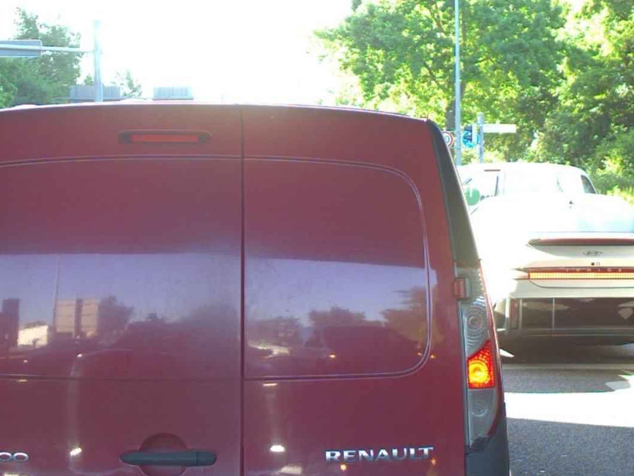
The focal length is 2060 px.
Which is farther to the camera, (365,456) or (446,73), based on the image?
(446,73)

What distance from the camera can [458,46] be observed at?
7304 cm

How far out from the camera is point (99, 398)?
16.6 feet

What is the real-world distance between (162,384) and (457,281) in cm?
78

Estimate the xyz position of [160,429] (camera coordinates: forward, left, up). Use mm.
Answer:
(5055, 385, -467)

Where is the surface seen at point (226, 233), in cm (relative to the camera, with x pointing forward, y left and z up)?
(509, 22, 1)

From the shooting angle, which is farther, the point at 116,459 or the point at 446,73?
the point at 446,73

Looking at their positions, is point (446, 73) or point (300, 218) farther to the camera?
point (446, 73)

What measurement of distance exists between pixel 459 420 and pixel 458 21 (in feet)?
233

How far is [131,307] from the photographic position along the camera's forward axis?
5.07m

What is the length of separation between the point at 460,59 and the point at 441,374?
69.2 metres

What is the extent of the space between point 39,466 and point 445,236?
1.16 meters

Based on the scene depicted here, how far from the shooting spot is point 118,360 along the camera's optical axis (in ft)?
16.6

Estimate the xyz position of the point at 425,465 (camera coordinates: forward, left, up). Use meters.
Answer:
(5.13, -0.27, -0.56)

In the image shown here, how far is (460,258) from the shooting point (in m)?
5.18

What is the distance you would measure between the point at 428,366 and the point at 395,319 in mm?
144

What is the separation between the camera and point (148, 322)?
199 inches

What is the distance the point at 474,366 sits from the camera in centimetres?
511

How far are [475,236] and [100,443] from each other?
1.07 m

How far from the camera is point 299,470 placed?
507 centimetres

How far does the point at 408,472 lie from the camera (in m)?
5.10
